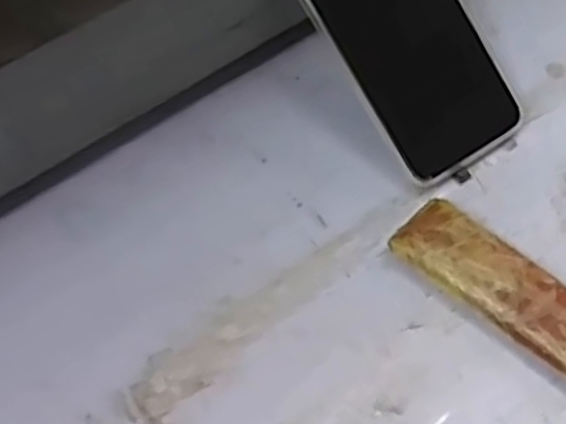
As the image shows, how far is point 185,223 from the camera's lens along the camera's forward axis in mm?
439

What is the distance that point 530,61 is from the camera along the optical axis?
0.46 meters

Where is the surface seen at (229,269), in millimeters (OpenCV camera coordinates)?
(-25, 29, 418)

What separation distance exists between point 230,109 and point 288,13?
0.07m

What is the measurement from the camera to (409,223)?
0.40 m

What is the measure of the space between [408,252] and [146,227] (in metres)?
0.14

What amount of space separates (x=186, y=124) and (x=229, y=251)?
0.09 m

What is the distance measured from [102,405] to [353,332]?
122 millimetres

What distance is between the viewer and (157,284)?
1.389 feet

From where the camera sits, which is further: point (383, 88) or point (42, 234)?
point (42, 234)

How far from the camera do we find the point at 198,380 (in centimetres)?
39.2

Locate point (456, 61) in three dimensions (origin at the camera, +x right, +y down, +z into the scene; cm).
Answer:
(9.5, -8.2, 42.4)

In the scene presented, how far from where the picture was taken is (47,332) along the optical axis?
0.42 meters

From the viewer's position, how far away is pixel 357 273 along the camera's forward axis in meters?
0.41

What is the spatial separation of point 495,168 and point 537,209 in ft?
0.12

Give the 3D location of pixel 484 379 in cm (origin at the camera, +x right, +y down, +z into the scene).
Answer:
(9.4, 7.8, 35.9)

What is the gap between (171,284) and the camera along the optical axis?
1.382 feet

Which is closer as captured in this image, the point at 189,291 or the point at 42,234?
the point at 189,291

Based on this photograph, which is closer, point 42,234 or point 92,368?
point 92,368

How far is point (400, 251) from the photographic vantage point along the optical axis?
38.9 cm

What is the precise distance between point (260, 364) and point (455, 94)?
0.17m
